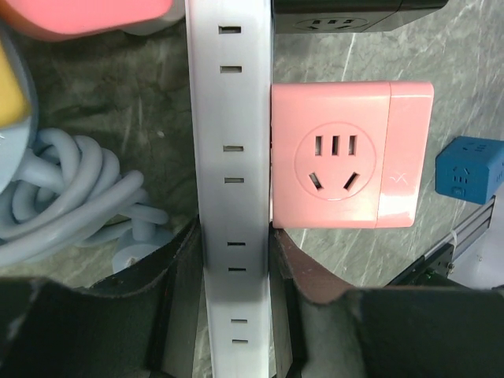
Question: How far is the blue cube at pixel (469, 165) located from the pink plug at pixel (350, 139)? Report lengths in centimetres. Leave out the unit.
Answer: 33.3

Question: Which sits further from the lens, the blue cube or the long white power strip?
Answer: blue cube

Question: Quick check: width of the pink plug at pixel (350, 139)? Report lengths in centimetres. Leave out the unit.
Answer: 5.8

